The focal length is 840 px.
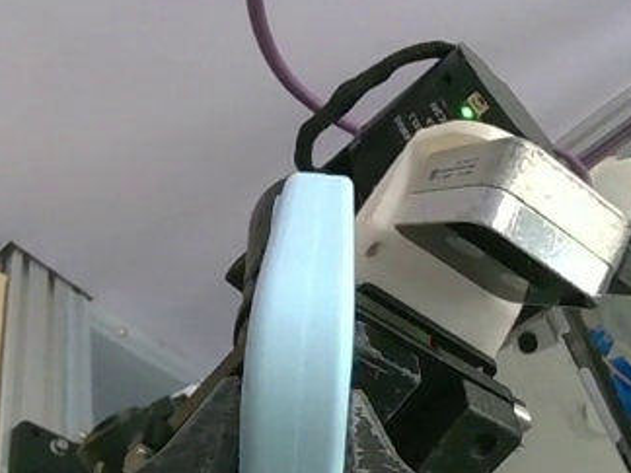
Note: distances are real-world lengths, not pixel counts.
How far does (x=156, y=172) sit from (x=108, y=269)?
0.400 ft

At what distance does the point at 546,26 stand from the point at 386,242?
0.59m

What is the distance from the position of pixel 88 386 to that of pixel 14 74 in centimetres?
27.4

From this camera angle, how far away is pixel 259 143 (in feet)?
2.52

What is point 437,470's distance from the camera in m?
0.21

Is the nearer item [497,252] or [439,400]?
[497,252]

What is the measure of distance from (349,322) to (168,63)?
632 millimetres

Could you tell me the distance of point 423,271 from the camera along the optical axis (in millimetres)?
229

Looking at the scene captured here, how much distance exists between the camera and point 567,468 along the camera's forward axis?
230.5 cm

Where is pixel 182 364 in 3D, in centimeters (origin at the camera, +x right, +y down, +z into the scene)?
(-14.4, 14.0, 90.8)

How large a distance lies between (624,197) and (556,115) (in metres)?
0.63

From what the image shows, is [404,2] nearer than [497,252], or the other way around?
[497,252]

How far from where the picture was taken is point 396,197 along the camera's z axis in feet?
0.71

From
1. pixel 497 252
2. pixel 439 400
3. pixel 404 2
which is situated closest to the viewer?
pixel 497 252

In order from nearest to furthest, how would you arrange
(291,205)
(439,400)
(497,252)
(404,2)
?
(291,205)
(497,252)
(439,400)
(404,2)

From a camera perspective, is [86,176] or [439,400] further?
[86,176]

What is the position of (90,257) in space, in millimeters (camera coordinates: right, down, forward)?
(-216, 21, 810)

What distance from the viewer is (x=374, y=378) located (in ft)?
0.67

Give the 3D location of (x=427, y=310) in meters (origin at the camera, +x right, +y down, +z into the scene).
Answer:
(0.031, 0.021, 0.231)

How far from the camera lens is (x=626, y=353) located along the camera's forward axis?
3.00 m

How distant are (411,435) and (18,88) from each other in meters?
0.56

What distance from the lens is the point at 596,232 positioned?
191 millimetres

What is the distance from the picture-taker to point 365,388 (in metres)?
0.20
